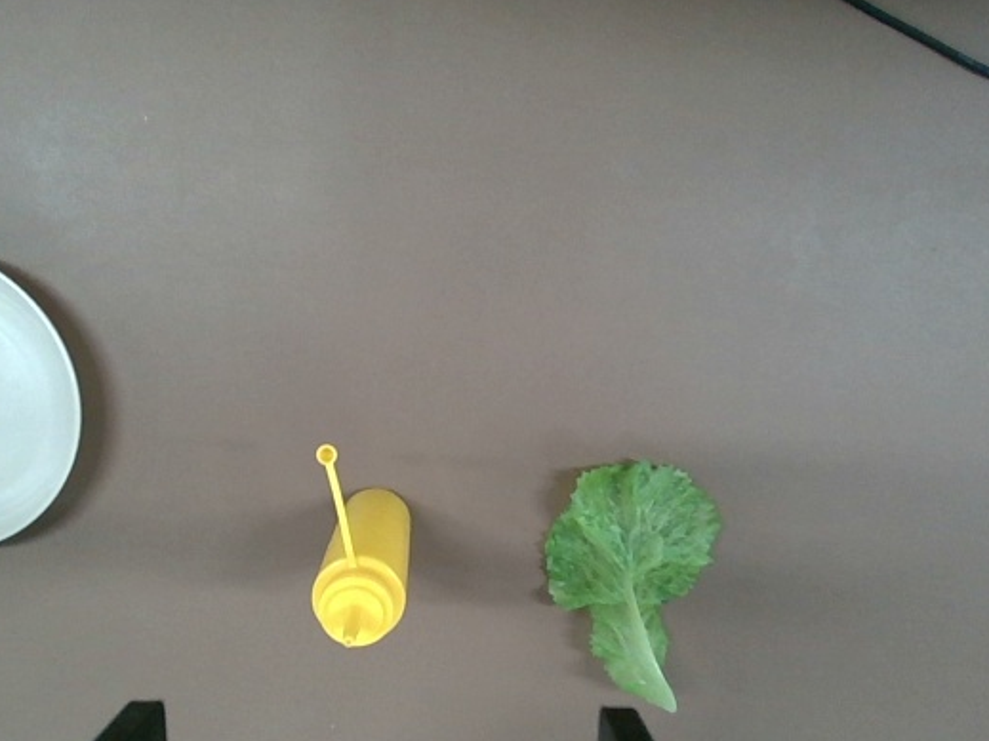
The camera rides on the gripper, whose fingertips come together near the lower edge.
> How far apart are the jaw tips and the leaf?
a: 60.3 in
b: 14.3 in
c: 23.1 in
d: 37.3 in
b
